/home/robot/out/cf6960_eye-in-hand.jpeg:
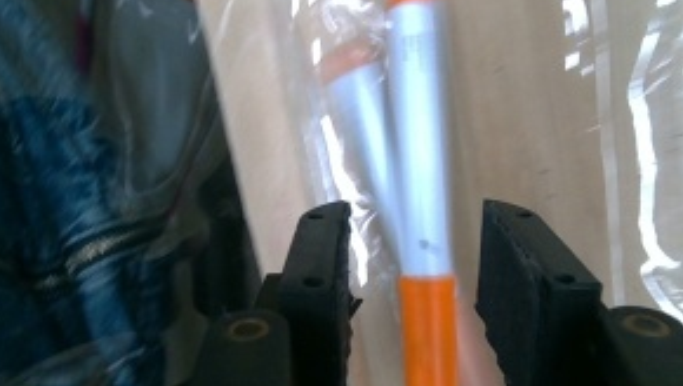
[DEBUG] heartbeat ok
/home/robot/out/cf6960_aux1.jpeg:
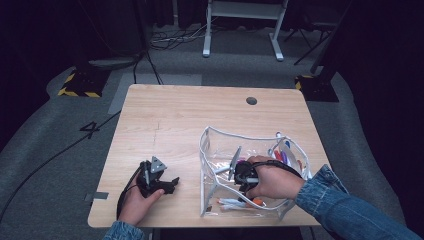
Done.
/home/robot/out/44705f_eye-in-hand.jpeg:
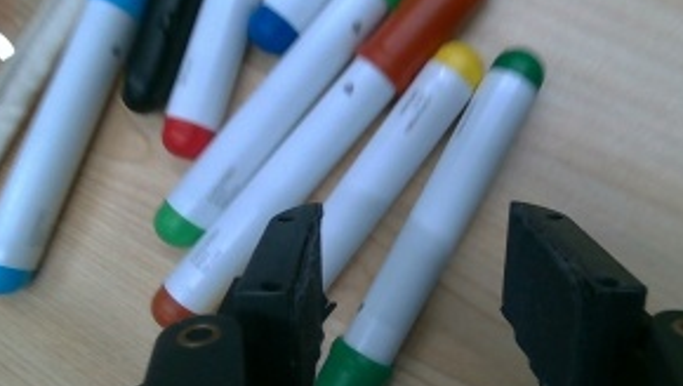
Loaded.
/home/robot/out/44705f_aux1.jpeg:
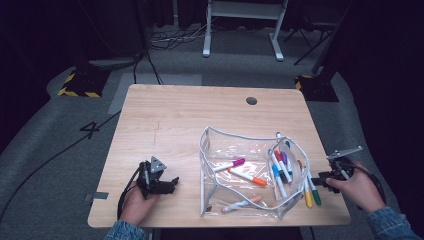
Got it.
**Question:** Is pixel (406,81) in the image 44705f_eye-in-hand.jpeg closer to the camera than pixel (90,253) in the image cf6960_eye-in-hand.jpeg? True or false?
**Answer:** true

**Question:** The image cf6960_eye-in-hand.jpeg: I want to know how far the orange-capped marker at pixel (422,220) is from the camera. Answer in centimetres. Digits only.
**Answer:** 16.3

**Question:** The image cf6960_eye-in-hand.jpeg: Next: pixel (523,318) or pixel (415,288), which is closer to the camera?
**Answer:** pixel (523,318)

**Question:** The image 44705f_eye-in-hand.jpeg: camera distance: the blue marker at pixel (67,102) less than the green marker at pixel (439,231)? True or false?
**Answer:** false

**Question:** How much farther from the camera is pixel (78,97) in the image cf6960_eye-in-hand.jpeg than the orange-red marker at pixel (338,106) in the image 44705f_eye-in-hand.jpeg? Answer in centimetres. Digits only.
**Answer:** 10.7

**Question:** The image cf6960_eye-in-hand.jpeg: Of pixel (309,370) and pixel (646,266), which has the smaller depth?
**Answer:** pixel (309,370)

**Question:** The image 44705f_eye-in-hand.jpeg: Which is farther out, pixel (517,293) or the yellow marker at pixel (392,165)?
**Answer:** yellow marker at pixel (392,165)

